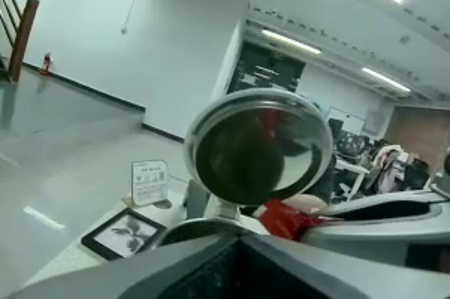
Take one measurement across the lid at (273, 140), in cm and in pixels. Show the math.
Physical span ~ 12.6 cm
Edge pixels: (187, 166), (328, 125)
Span in pixels = sqrt((328 - 187)**2 + (166 - 125)**2) = 147 px
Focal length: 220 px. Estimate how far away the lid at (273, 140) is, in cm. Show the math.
Depth = focal length * physical span / span in pixels = 220 * 12.6 / 147 = 18.9 cm
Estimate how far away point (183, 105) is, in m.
3.894
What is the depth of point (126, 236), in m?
0.412
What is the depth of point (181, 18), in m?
3.669
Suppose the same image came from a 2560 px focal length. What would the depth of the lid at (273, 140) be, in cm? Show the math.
Depth = focal length * physical span / span in pixels = 2560 * 12.6 / 147 = 219.4 cm
